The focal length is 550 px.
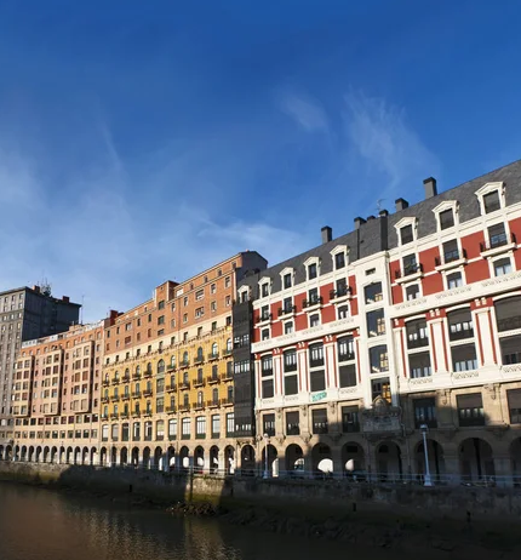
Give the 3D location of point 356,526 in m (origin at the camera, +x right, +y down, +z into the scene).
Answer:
(7.74, 19.75, 44.23)

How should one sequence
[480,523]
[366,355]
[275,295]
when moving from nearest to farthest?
[480,523] < [366,355] < [275,295]

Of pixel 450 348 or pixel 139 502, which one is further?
pixel 139 502

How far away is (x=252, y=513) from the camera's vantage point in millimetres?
54064

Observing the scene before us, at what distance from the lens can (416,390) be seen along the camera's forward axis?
51331mm

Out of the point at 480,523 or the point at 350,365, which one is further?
the point at 350,365

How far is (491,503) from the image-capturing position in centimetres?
3844

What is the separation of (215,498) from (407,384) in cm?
2574

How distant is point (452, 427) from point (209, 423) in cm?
3976

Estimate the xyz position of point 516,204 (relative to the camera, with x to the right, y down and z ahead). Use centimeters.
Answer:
(2209, -651, 4669)

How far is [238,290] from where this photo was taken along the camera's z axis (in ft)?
254

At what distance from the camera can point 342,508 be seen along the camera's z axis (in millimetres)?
47847

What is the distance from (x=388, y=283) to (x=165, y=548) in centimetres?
3155

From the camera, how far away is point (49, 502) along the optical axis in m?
76.3

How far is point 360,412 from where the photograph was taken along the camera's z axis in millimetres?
56185

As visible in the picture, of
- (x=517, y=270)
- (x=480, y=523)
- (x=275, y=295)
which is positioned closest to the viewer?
(x=480, y=523)

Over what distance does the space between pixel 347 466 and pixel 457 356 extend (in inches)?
634

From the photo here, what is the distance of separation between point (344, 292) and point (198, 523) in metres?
28.0

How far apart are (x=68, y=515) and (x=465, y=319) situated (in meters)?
48.3

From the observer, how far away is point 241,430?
70.5 metres

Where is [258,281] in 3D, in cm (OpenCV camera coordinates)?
(-21, 25, 7400)

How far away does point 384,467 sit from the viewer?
2222 inches
